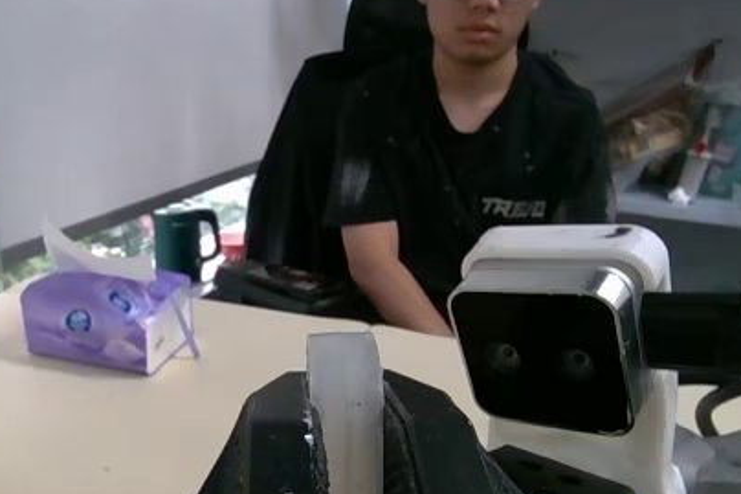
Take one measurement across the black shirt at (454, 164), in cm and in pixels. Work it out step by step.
Real size: about 39.7 cm
Edge pixels: (347, 225), (588, 91)
Apparent size = sqrt((588 - 347)^2 + (225 - 91)^2) = 276 px
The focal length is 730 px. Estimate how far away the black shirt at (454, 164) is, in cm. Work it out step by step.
Depth = focal length * real size / apparent size = 730 * 39.7 / 276 = 105.0 cm
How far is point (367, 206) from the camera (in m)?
1.07
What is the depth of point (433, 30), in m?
1.01
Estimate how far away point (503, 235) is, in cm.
18.6
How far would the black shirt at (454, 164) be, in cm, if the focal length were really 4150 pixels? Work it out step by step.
Depth = focal length * real size / apparent size = 4150 * 39.7 / 276 = 596.9 cm
